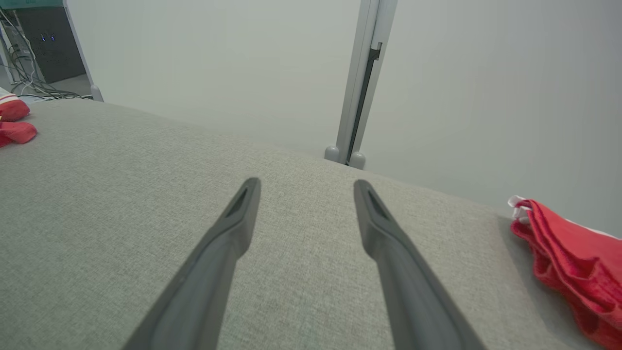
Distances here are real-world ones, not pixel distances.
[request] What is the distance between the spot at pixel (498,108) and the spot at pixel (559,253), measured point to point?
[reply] About 37.4 cm.
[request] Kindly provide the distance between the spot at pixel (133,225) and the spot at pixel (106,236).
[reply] 2.1 cm
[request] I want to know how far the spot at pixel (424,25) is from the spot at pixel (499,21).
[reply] Roughly 11.9 cm.
